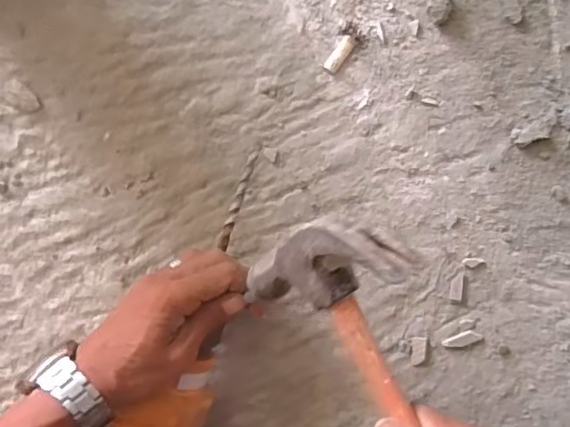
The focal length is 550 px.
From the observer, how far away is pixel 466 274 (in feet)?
1.411

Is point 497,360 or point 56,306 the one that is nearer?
point 497,360

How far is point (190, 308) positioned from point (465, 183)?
0.229 meters

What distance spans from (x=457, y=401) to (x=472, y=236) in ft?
0.450

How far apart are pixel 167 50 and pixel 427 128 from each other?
0.707 feet

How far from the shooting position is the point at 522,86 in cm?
42.7

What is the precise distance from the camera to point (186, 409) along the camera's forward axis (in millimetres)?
407

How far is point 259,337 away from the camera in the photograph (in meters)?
0.458

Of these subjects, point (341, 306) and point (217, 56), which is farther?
point (217, 56)

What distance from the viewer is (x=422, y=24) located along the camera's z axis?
442 millimetres

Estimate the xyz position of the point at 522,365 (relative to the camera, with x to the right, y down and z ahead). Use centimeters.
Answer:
(19.5, 12.6, 42.1)

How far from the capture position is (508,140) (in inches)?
16.76

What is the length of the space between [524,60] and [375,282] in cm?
21.8

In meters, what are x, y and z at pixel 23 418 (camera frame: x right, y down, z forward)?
(-0.143, 0.118, 0.348)

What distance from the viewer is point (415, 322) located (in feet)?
1.433

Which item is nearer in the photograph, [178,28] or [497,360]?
[497,360]

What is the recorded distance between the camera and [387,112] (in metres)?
0.444

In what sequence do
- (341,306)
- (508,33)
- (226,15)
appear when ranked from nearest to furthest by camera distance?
1. (341,306)
2. (508,33)
3. (226,15)

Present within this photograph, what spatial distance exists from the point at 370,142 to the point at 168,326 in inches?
8.08

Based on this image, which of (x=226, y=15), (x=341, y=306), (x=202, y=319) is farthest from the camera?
(x=226, y=15)

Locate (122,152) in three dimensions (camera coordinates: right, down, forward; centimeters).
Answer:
(-12.2, -4.7, 47.8)

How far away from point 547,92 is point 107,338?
0.371 metres

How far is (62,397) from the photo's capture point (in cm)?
35.9
